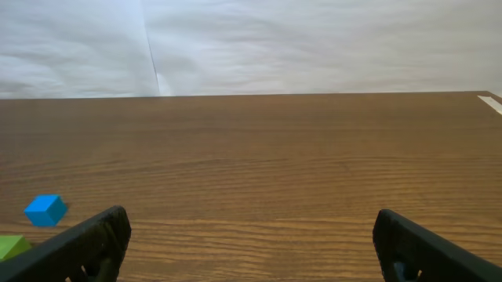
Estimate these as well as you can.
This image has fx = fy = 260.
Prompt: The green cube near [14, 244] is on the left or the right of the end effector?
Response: Left.

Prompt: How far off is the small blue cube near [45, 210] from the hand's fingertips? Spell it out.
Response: Three hundred sixteen millimetres.

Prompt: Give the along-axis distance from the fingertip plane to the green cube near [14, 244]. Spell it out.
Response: One hundred one millimetres.

